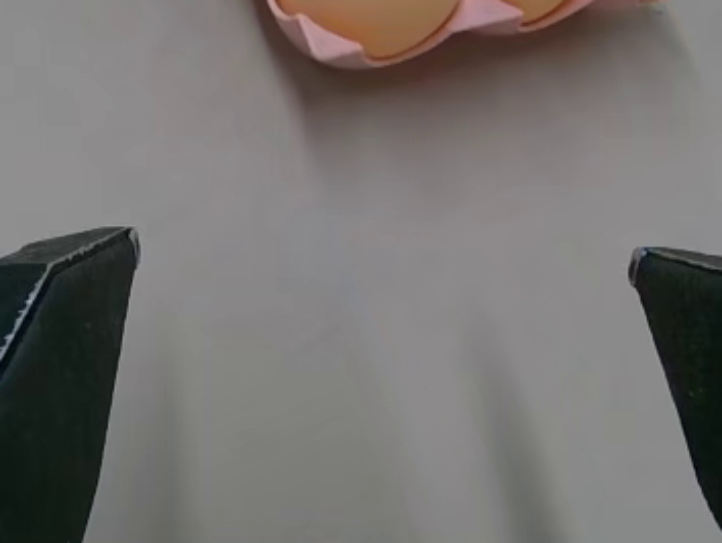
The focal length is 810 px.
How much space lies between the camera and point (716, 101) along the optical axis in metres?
0.246

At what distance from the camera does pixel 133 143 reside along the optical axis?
17.9 cm

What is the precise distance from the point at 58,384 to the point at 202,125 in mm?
122

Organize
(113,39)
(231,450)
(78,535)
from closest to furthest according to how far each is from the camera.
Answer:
(78,535)
(231,450)
(113,39)

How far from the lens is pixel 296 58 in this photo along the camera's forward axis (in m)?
0.204

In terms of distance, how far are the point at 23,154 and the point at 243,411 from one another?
73mm

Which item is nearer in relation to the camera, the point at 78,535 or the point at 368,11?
the point at 78,535

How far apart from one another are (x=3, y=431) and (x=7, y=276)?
0.63 inches

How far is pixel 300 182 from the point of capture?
18.8cm

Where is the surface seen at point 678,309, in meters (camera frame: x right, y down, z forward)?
(0.037, 0.004, 0.095)

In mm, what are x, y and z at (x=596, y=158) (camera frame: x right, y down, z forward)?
(64, -31, 219)

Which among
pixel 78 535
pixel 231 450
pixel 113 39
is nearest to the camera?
pixel 78 535

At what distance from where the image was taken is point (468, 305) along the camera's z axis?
0.188 metres

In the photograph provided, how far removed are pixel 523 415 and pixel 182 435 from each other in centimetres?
7.4

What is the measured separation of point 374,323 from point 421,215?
1.25 inches

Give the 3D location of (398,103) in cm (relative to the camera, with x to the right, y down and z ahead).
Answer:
(1.0, -4.4, 20.8)

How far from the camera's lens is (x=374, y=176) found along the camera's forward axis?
19.6 cm

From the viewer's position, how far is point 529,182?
209 mm

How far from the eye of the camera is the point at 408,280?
0.186 meters

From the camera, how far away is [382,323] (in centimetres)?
17.9

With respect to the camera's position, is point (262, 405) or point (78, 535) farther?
point (262, 405)

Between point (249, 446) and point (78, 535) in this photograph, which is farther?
point (249, 446)

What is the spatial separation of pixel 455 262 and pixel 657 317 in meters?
0.093
